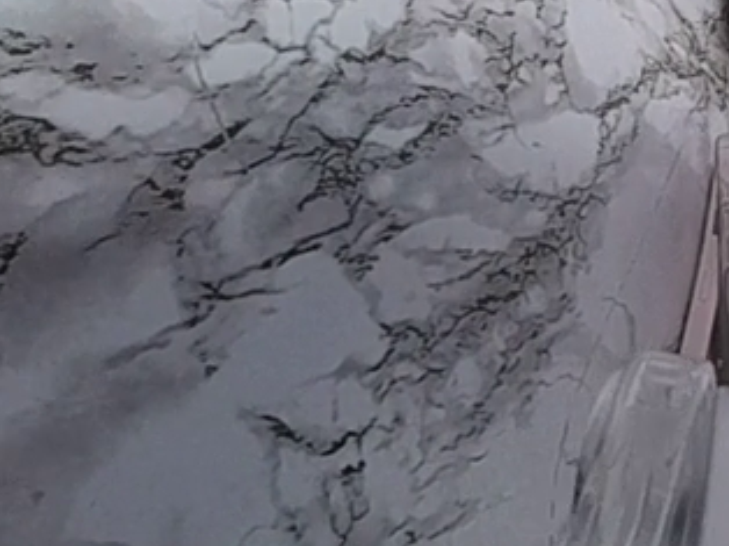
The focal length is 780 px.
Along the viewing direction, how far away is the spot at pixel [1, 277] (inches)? That's 4.7 in.
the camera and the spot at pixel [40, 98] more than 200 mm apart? No
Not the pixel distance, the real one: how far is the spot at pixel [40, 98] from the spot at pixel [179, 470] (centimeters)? Looks like 7.0 cm.
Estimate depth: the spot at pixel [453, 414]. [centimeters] Depth: 19.3 cm.
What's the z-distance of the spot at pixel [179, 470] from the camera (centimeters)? 13.7 cm.
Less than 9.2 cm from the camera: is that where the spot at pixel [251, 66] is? No
